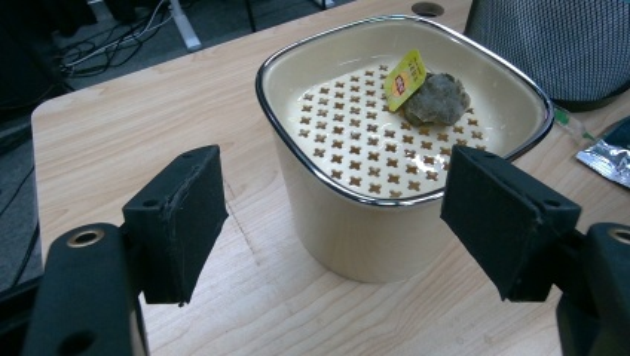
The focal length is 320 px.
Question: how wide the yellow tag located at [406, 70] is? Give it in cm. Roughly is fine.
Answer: roughly 3 cm

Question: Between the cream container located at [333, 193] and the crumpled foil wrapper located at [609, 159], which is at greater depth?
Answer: the crumpled foil wrapper

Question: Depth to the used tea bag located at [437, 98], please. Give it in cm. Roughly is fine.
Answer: roughly 18 cm

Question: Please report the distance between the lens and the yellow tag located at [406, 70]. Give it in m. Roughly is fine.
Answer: roughly 0.20 m

